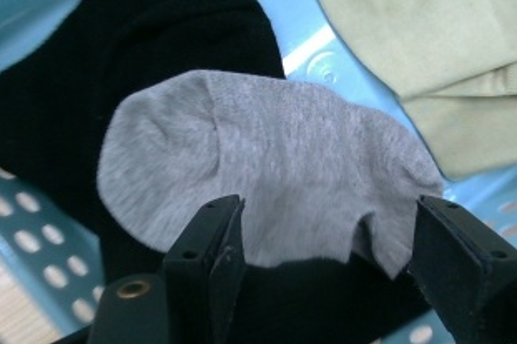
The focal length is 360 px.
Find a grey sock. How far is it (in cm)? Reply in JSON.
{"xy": [216, 135], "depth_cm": 14.4}
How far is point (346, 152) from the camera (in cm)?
15.3
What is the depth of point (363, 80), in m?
0.177
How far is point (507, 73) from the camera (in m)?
0.172
